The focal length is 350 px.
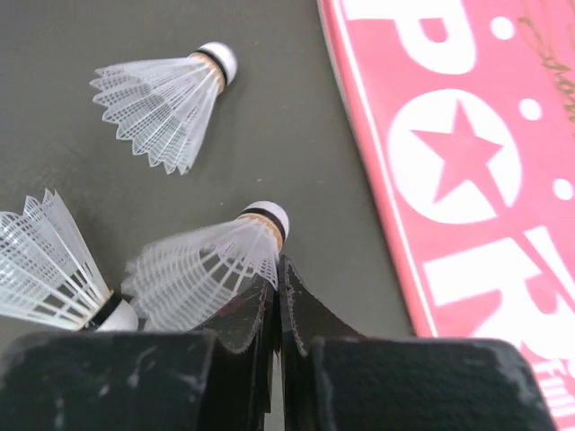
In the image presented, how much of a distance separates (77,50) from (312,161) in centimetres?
16.0

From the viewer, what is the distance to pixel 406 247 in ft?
0.699

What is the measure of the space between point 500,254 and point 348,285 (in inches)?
3.88

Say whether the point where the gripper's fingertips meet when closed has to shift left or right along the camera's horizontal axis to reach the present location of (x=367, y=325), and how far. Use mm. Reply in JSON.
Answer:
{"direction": "right", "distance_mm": 52}

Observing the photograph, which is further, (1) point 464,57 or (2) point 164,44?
(1) point 464,57

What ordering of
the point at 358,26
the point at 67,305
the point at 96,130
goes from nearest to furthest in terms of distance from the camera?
1. the point at 67,305
2. the point at 96,130
3. the point at 358,26

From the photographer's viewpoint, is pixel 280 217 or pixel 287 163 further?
pixel 287 163

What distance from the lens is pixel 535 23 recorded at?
269 millimetres

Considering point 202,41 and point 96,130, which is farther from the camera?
point 202,41

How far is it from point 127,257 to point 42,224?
0.172ft

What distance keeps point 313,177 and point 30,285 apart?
0.157 meters

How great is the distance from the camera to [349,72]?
22.4 cm

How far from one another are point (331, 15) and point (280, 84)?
5.6cm

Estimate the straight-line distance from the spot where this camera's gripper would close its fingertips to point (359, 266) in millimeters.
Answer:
86

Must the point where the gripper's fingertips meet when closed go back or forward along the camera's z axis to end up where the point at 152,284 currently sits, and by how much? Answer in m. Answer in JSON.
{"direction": "forward", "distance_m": 0.036}

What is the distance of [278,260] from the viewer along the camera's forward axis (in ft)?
0.475

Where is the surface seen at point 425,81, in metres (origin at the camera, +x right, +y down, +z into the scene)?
(0.093, -0.092, 0.235)

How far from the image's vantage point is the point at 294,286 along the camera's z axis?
0.361 feet

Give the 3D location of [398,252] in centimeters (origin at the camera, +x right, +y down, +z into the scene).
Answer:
(6.7, 2.1, 21.4)

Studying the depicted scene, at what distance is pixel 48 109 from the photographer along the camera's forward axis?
8.00 inches

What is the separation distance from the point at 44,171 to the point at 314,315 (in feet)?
0.612

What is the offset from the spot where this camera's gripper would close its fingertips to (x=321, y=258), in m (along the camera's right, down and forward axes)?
(0.024, 0.004, 0.067)

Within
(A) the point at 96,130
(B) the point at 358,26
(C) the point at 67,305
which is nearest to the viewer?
(C) the point at 67,305

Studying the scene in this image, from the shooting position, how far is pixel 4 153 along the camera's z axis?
0.635ft

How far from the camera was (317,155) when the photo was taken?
9.05 inches

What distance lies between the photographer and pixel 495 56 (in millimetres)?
256

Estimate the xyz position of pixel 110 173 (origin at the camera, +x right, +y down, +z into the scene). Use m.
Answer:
(-0.103, -0.026, 0.203)
